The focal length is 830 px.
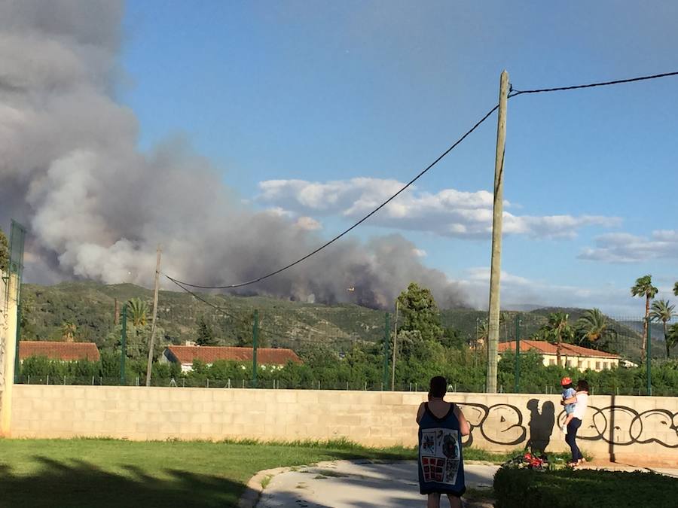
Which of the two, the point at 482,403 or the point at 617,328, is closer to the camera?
the point at 482,403

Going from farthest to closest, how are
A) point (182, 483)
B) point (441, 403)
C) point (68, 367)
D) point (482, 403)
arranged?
1. point (68, 367)
2. point (482, 403)
3. point (182, 483)
4. point (441, 403)

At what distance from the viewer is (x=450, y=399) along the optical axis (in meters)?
18.6

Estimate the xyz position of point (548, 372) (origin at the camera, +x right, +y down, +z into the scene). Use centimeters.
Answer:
(765, 431, 3036)

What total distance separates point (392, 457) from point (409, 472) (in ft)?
7.12

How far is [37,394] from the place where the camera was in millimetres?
19531

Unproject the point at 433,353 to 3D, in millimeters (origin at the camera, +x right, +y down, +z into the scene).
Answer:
(3768, 3963, 33188)

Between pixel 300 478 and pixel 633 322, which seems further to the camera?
pixel 633 322

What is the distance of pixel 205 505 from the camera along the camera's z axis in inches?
394

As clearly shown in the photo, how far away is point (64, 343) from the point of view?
95.9 feet

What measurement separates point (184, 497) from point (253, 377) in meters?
10.4

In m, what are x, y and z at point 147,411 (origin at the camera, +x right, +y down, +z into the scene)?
(-4.49, 3.68, 19.48)

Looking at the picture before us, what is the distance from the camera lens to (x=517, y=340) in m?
21.4

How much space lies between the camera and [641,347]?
22453 mm

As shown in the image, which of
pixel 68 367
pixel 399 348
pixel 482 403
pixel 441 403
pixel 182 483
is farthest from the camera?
pixel 399 348

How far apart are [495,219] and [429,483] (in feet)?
35.1

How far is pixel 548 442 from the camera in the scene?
18.7m

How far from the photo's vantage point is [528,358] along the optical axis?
82.9ft

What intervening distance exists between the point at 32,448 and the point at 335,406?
6.65 meters

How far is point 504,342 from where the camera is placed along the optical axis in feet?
72.1

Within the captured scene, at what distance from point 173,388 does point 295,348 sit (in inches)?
441

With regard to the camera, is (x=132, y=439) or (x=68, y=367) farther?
(x=68, y=367)

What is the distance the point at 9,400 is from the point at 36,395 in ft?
2.07
